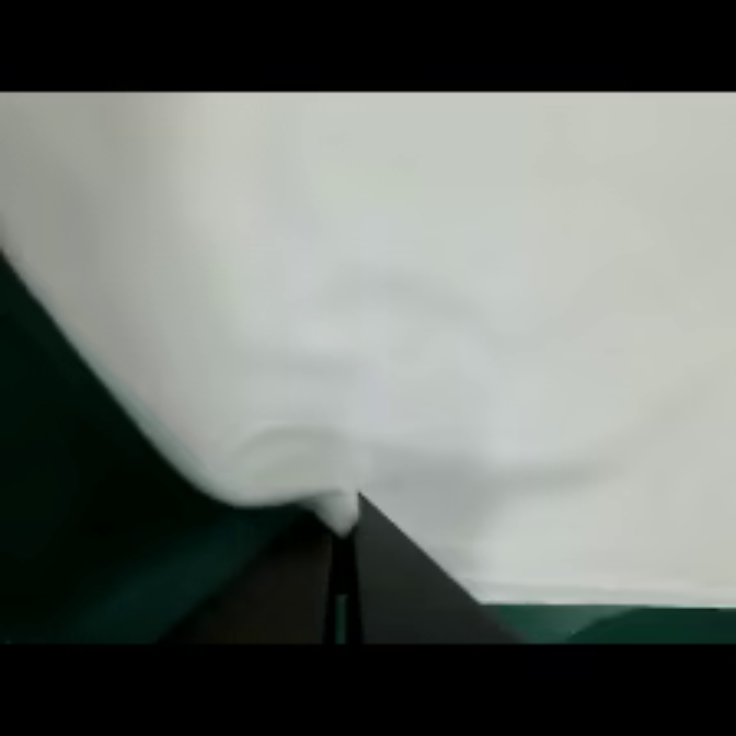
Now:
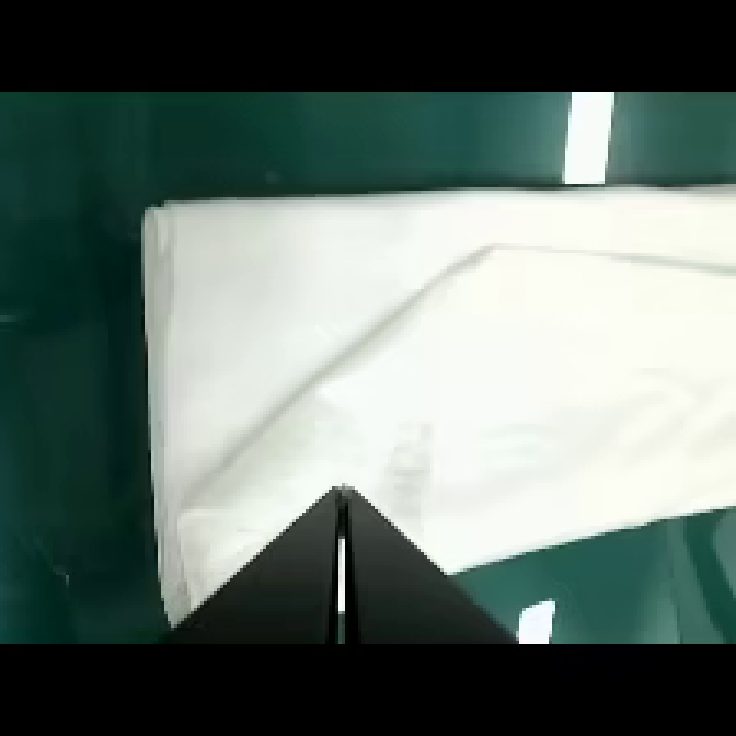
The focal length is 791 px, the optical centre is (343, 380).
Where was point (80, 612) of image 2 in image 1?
out of view
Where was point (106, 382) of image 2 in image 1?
out of view
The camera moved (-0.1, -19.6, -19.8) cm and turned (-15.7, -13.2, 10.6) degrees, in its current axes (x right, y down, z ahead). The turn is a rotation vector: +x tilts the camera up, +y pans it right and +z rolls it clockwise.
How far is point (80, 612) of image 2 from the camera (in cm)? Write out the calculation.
In image 1: out of view, so can't triangulate
Depth ≈ 29.0 cm
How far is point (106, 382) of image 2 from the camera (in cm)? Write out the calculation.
In image 1: out of view, so can't triangulate
Depth ≈ 26.6 cm
